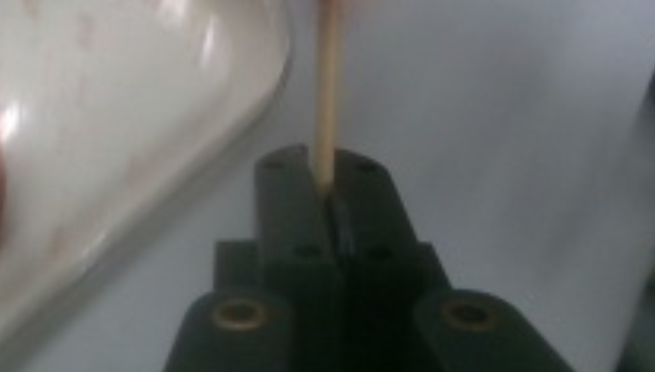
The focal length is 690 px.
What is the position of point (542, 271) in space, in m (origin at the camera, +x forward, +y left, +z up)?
(0.220, -0.065, -0.026)

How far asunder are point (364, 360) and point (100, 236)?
0.267 ft

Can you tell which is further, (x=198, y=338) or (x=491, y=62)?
(x=491, y=62)

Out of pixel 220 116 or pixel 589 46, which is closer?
pixel 220 116

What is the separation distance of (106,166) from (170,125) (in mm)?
21

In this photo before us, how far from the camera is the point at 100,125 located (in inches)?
6.01

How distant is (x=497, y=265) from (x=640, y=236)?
76mm

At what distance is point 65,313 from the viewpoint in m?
0.134

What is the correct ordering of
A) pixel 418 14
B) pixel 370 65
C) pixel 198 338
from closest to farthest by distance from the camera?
1. pixel 198 338
2. pixel 370 65
3. pixel 418 14

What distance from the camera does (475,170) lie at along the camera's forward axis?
0.223 m

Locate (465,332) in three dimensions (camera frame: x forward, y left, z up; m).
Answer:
(0.069, -0.013, -0.014)

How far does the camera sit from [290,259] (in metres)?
0.081

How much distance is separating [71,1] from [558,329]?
0.541ft

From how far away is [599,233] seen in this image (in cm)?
24.5

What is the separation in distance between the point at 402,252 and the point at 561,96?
0.668ft

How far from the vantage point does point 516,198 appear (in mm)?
228

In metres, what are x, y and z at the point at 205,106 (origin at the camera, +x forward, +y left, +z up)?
(0.172, 0.031, 0.020)

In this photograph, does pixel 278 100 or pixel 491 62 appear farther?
pixel 491 62

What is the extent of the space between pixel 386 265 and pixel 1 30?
11.3 cm

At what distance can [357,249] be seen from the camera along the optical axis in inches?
3.30

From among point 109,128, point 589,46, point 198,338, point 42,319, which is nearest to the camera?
point 198,338

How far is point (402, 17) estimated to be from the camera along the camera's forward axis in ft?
0.769

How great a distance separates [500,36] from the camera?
10.32 inches
